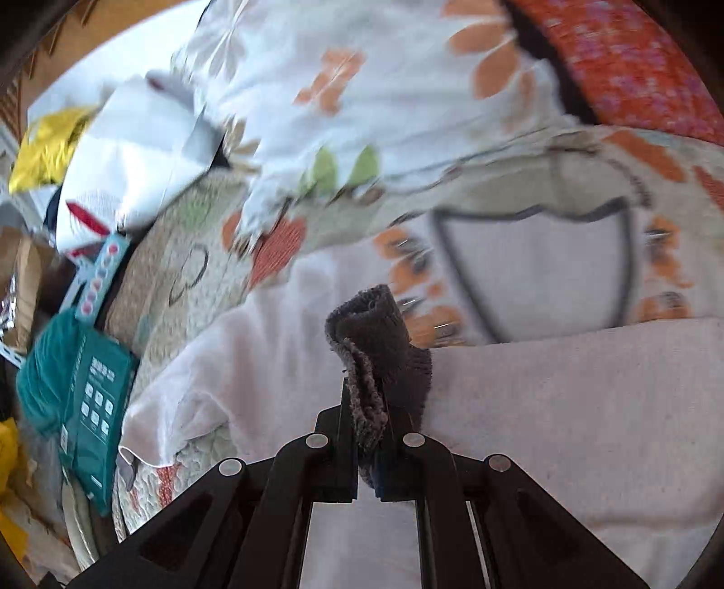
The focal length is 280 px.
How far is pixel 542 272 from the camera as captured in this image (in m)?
0.161

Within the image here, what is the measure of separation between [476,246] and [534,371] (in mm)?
105

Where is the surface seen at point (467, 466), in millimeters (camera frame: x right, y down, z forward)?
(31, 44, 66)

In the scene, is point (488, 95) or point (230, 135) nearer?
point (488, 95)

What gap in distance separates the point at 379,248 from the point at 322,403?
0.140 metres

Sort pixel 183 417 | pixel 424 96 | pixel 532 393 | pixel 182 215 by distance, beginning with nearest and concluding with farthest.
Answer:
1. pixel 532 393
2. pixel 424 96
3. pixel 183 417
4. pixel 182 215

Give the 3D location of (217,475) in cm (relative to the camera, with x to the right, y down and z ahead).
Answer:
(-3.7, 4.3, 5.7)

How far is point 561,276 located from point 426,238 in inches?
4.53

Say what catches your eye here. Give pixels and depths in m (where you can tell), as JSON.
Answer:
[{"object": "grey cuff", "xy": [378, 345]}, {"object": "cardigan", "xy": [566, 408], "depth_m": 0.120}]

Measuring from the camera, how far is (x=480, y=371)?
162mm

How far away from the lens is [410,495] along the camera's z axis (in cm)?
6.4

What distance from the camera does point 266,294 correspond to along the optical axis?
289 millimetres

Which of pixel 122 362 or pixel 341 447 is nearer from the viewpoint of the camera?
pixel 341 447

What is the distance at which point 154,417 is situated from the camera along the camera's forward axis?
0.290 metres

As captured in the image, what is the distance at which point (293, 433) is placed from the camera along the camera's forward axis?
0.208m

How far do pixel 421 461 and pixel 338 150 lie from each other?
0.924 ft

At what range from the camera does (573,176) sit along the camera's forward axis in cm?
17.2

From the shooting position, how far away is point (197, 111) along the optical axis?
33.2 centimetres
